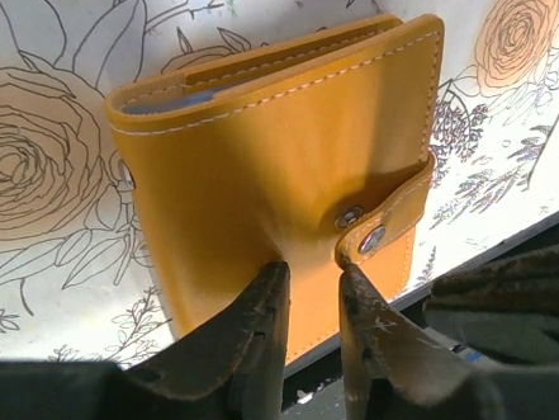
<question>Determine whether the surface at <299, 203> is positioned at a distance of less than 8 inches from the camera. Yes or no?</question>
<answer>Yes.</answer>
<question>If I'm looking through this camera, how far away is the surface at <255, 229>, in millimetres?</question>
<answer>132 millimetres.</answer>
